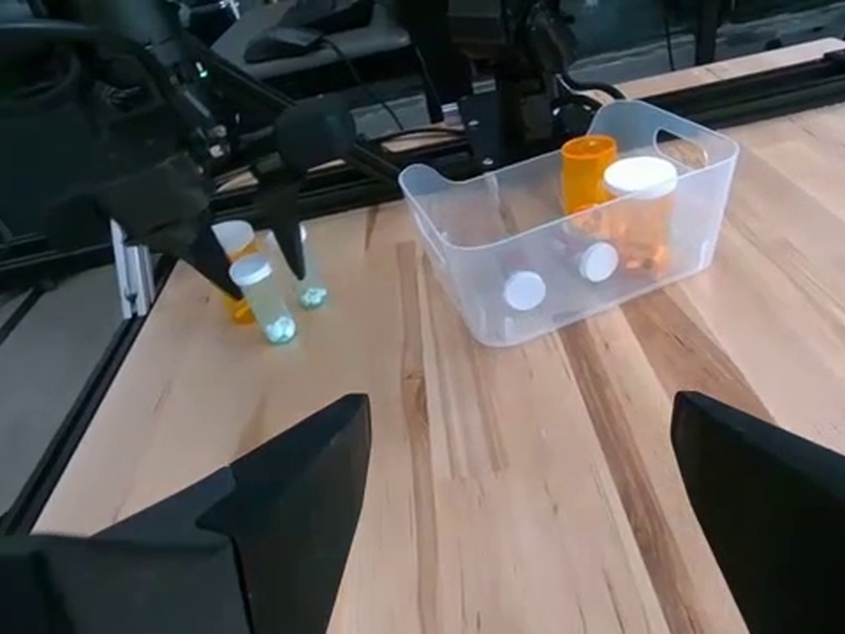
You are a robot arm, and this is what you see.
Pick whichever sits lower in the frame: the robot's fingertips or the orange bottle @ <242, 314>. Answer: In the frame, the robot's fingertips appear lower than the orange bottle @ <242, 314>.
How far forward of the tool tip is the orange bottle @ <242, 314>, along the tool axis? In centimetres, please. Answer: Roughly 29.9 centimetres ahead of the tips.
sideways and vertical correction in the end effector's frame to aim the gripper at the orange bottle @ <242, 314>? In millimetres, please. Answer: Shift 184 millimetres to the left and 90 millimetres down.
